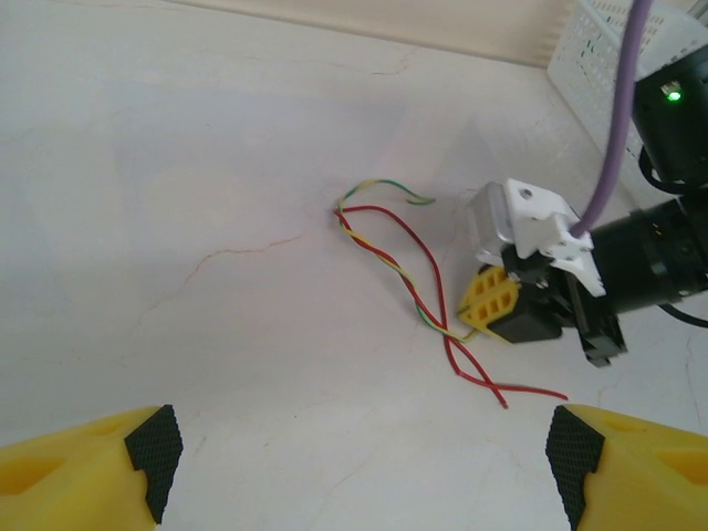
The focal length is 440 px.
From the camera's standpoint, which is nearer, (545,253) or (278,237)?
(545,253)

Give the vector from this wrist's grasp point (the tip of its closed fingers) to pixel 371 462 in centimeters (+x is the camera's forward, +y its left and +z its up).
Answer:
(16.7, -0.8, -8.4)

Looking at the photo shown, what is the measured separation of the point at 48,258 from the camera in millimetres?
259

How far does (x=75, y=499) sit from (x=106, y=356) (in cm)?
20.5

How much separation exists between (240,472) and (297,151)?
25.3cm

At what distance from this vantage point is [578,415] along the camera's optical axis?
0.083 meters

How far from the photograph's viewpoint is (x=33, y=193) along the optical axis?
27.7 centimetres

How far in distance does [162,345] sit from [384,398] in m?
0.142

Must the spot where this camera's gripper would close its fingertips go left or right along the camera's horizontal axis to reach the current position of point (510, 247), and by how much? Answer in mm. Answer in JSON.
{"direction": "right", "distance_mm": 82}

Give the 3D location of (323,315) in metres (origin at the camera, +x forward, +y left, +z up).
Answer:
(0.301, 0.022, -0.035)

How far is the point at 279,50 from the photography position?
1.441ft

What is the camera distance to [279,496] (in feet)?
0.772

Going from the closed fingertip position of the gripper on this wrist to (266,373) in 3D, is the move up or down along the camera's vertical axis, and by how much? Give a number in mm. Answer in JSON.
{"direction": "down", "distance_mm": 32}

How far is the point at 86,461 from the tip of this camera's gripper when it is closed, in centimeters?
5.1

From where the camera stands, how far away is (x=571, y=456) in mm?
85

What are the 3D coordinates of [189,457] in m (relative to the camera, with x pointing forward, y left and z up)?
(0.231, 0.088, -0.103)

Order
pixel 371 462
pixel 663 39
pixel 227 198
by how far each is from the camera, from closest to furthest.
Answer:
pixel 371 462 → pixel 227 198 → pixel 663 39

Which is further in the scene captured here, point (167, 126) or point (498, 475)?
point (167, 126)

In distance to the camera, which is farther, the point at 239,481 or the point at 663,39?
the point at 663,39

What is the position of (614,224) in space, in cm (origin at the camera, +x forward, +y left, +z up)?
(26.5, -15.9, 2.5)

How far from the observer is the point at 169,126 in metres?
0.342

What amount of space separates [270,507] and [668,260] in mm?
255

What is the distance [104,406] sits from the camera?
0.230 metres

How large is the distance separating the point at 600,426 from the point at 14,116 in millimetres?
384

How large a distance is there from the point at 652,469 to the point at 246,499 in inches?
8.51

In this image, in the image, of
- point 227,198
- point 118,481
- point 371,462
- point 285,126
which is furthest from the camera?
point 285,126

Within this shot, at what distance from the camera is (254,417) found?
25.2cm
